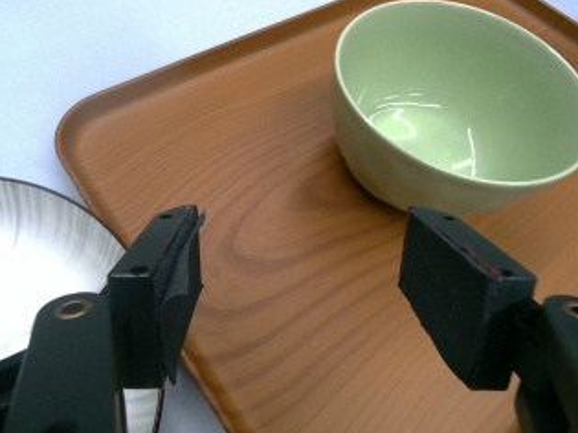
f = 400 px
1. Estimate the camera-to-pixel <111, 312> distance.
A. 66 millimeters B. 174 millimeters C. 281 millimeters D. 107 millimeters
A
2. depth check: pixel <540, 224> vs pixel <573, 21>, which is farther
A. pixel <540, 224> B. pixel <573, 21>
B
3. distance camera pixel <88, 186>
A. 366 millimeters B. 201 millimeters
B
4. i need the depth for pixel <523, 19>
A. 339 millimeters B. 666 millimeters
A
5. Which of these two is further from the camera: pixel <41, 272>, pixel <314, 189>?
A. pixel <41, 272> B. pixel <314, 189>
B
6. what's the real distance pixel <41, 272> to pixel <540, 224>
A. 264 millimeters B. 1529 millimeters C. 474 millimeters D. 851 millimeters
A
